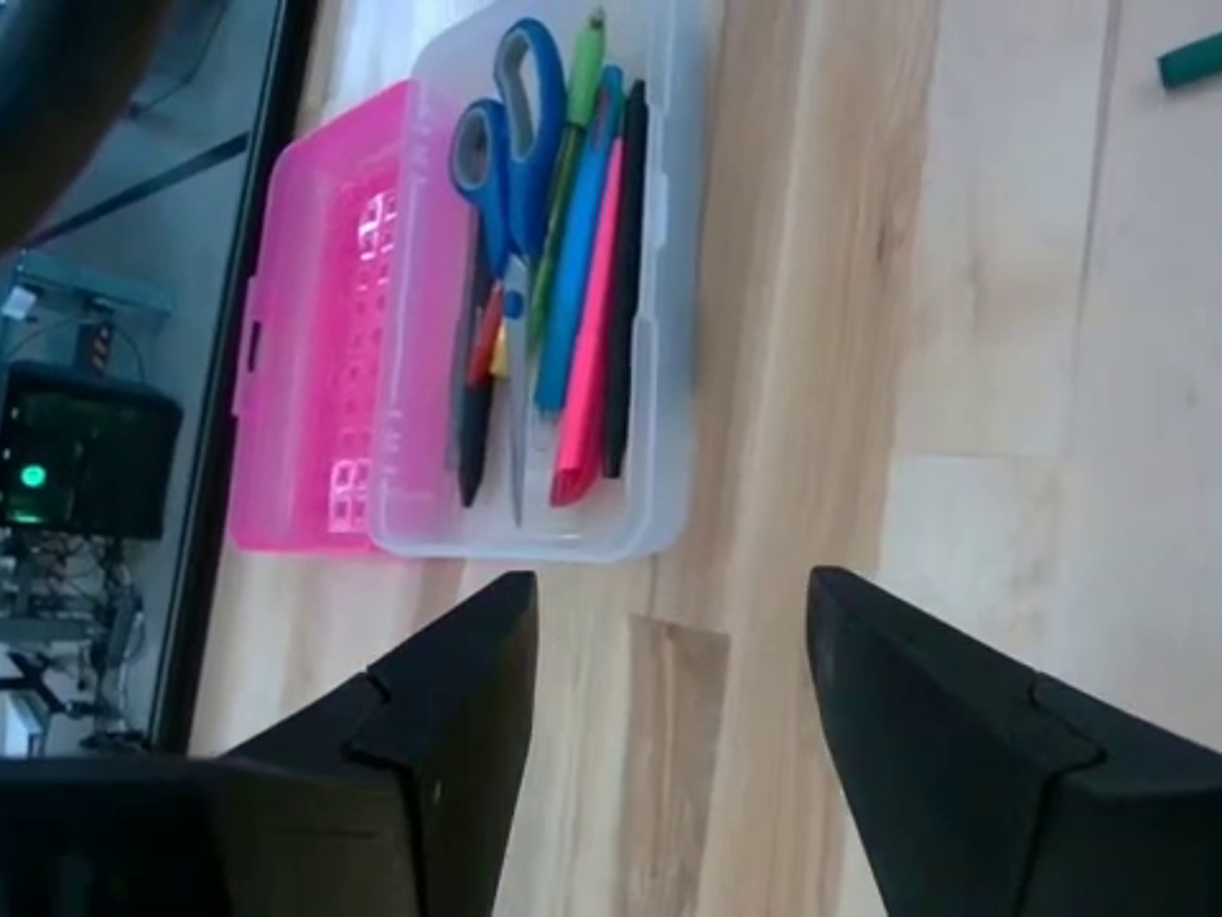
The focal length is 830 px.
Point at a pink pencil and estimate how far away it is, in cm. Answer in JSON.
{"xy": [586, 383], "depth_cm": 28.8}
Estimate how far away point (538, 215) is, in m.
0.300
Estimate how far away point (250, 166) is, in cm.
50.5
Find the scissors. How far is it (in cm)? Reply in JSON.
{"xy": [507, 131], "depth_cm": 31.6}
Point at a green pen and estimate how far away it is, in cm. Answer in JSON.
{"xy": [571, 143], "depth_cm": 30.2}
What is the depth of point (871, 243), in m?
0.243
